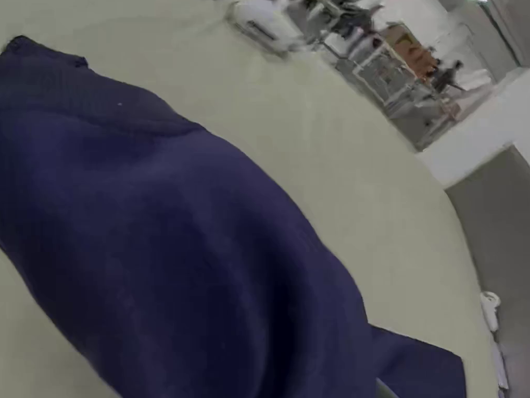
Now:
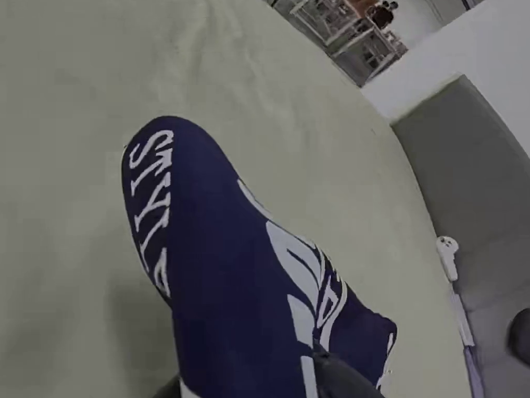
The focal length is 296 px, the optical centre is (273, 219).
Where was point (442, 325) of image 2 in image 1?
[479, 366]
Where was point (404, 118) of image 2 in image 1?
[458, 184]
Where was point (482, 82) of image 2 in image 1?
[527, 151]
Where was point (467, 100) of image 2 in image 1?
[514, 168]
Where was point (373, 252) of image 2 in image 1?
[422, 296]
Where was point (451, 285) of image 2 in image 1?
[491, 335]
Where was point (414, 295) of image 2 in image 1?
[455, 336]
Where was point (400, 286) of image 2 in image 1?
[443, 326]
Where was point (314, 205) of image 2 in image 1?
[380, 256]
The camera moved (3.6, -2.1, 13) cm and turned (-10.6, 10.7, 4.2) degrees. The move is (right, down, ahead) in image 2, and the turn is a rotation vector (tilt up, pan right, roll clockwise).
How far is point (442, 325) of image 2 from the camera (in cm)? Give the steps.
In image 1: (479, 366)
Lens distortion: too large to triangulate
Estimated depth ≈ 52.3 cm
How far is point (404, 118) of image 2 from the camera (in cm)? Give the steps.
In image 1: (458, 184)
Lens distortion: too large to triangulate
Estimated depth ≈ 107.5 cm
